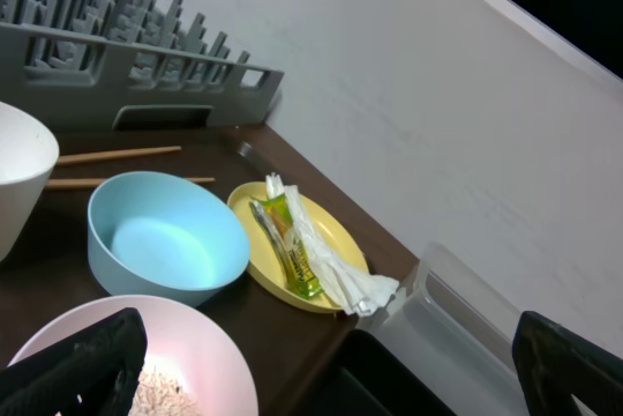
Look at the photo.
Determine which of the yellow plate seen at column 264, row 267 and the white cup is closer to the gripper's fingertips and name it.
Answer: white cup
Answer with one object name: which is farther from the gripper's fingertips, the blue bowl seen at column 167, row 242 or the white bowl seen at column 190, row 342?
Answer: blue bowl
